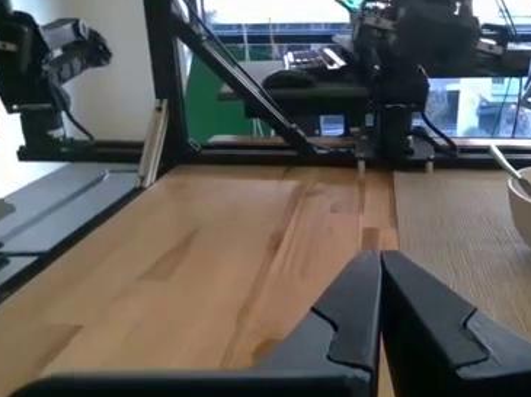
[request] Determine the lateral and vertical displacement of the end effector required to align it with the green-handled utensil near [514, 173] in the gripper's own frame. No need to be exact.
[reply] right by 18 cm, down by 11 cm
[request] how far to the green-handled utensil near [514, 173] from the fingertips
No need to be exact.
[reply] 44 cm
